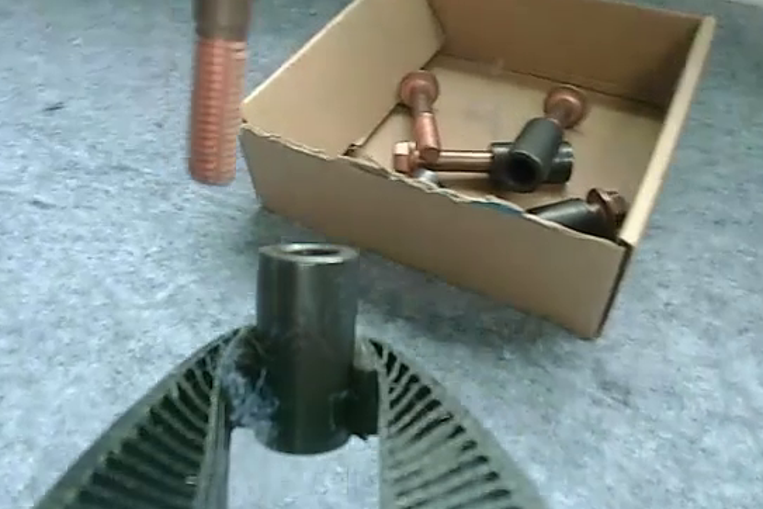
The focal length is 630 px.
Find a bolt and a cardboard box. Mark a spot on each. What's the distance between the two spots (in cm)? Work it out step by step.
Bolt: pixel (418, 90), depth: about 31.3 cm
Cardboard box: pixel (499, 41), depth: about 33.6 cm
Gap across the image: about 5.5 cm
Depth gap = 33.6 - 31.3 = 2.3 cm
Straight-line distance = sqrt(gap across the image^2 + depth gap^2) = sqrt(5.5^2 + 2.3^2) = 6.0 cm
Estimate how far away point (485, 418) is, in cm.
20.9
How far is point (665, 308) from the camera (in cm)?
23.4
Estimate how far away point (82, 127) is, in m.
0.342
